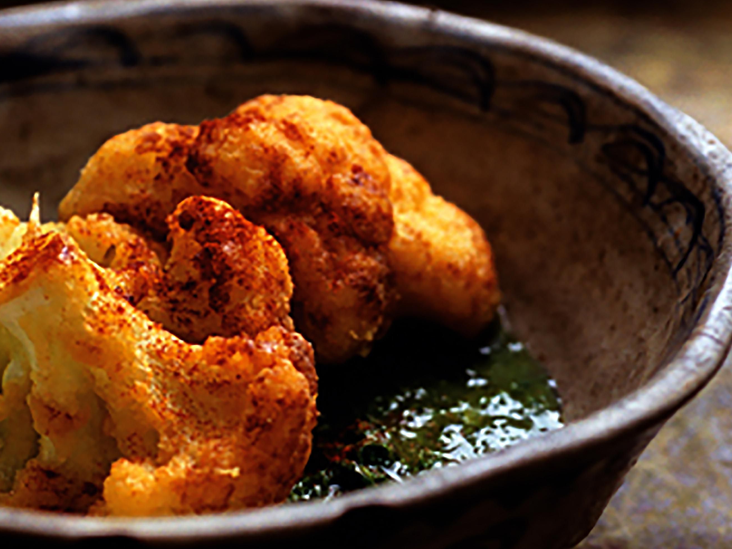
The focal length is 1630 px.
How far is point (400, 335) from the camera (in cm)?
26.9
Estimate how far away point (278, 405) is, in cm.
20.9
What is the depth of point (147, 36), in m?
0.303
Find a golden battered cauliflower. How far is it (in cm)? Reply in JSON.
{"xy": [309, 213], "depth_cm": 24.8}
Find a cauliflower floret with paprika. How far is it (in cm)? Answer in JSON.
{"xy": [103, 388], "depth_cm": 21.5}
